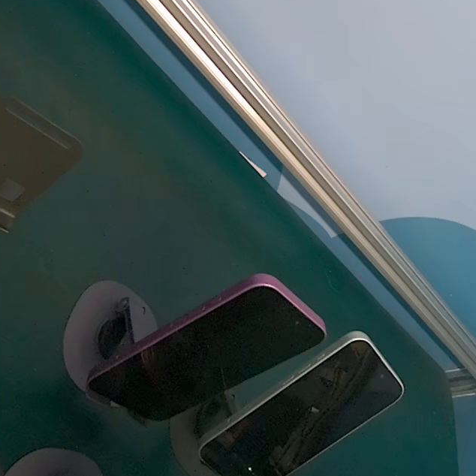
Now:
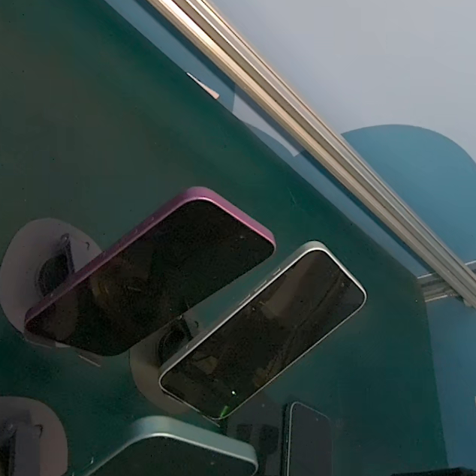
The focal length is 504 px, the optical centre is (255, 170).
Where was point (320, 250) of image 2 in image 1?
[363, 340]
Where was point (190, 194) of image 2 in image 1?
[256, 280]
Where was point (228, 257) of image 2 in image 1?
[281, 340]
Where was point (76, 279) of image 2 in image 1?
[140, 345]
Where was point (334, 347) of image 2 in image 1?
[360, 435]
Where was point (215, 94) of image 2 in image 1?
[263, 174]
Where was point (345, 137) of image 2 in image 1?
[383, 225]
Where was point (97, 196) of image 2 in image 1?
[153, 263]
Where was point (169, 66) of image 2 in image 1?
[224, 144]
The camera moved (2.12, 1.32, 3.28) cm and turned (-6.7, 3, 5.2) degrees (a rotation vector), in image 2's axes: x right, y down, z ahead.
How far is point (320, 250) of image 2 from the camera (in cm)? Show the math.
In image 1: (363, 340)
Lens distortion: small, but non-square pixels can throw off triangulation
Depth by eye ≈ 31.7 cm
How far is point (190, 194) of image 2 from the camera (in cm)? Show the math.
In image 1: (256, 280)
Lens distortion: small, but non-square pixels can throw off triangulation
Depth by eye ≈ 24.7 cm
